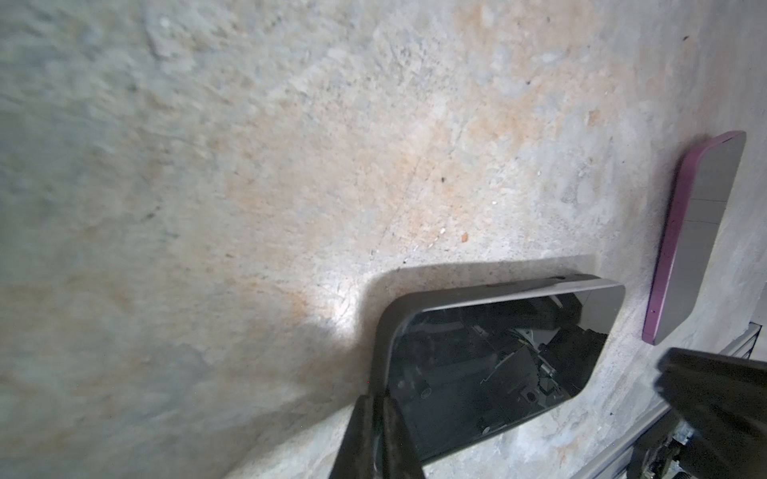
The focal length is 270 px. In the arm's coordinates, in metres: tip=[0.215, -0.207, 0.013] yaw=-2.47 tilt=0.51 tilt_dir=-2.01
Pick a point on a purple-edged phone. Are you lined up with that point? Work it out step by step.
Purple-edged phone: pixel (683, 282)
Going straight down, the gripper lands at: (357, 394)
Error right in the picture ≈ 0.276 m
Error up in the picture ≈ 0.002 m
Picture right, in the arm's axes = (cos(yaw), sin(yaw)) = (cos(-2.47), sin(-2.47)) = (-0.783, -0.622)
Picture up, in the arm's axes = (-sin(yaw), cos(yaw)) = (0.622, -0.783)
Move = error right × picture right + error up × picture up = 0.276 × (-0.783, -0.622) + 0.002 × (0.622, -0.783) = (-0.215, -0.173) m
New position = tip + move = (0.215, -0.207) + (-0.215, -0.173) = (0.000, -0.380) m
Distance to move = √((-0.215)² + (-0.173)²) = 0.276 m
Lined up (within 0.02 m)? 0.276 ≥ 0.02, so no
